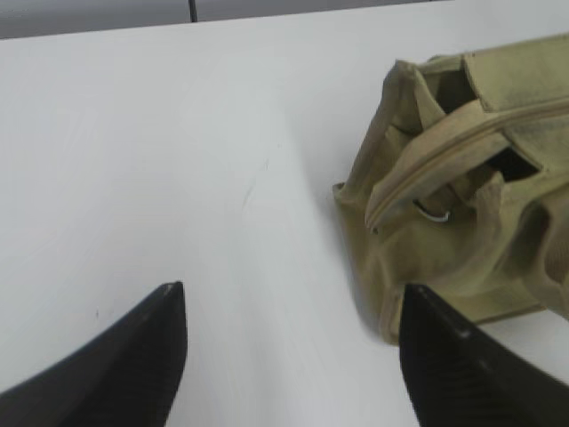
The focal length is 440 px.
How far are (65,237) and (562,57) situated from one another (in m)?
0.370

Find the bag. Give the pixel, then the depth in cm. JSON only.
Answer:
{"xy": [462, 178], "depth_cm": 23.5}

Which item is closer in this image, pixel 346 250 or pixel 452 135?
pixel 452 135

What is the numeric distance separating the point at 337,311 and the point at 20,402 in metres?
0.302

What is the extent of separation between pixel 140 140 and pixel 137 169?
0.105 feet

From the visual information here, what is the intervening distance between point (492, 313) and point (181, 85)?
345 millimetres

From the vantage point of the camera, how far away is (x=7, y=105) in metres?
0.416

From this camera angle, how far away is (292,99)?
0.447m

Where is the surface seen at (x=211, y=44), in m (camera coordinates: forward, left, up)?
(0.472, 0.079, 0.166)

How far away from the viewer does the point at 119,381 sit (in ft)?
0.254

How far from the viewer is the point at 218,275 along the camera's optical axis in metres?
0.357

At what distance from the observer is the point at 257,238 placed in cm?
37.4

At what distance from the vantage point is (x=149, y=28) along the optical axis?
0.475 m

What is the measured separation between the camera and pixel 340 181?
0.405 m

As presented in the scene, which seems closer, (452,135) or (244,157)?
(452,135)

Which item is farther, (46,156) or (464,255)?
(46,156)

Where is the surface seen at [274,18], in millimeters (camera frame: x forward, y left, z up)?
(497, 12, 204)

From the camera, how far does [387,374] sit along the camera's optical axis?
33.3cm
